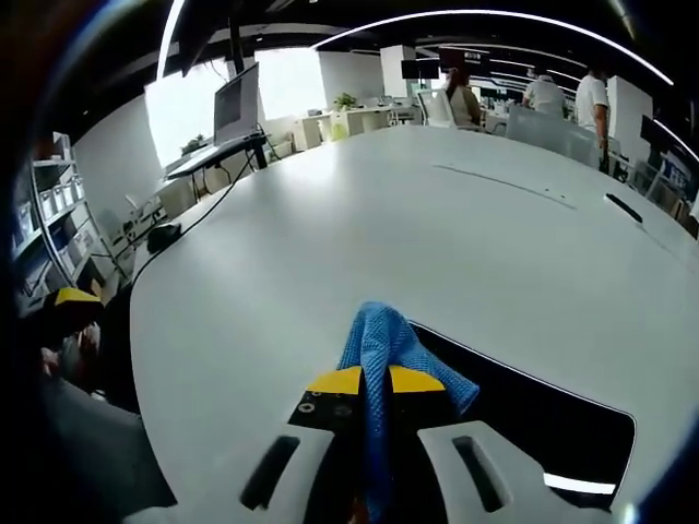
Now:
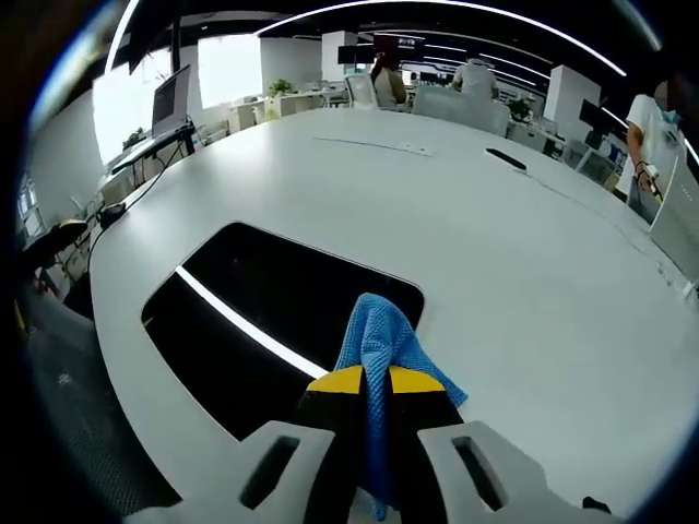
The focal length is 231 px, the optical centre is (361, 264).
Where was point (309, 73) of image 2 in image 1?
[371, 88]
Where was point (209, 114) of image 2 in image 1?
[273, 125]
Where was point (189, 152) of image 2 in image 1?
[260, 165]
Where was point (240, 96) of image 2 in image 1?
[304, 109]
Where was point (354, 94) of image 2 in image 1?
[428, 111]
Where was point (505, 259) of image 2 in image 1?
out of view
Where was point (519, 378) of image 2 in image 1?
out of view
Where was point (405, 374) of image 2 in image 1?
on the gripper
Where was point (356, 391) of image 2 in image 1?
on the gripper
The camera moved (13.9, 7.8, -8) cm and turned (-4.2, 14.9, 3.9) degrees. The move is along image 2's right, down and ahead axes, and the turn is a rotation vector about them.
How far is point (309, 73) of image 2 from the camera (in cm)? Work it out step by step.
Match in image 1: (371, 88)
Lens distortion: too large to triangulate
Depth ≈ 408.1 cm
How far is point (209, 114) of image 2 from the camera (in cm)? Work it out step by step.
Match in image 1: (273, 125)
Lens distortion: too large to triangulate
Depth ≈ 308.8 cm
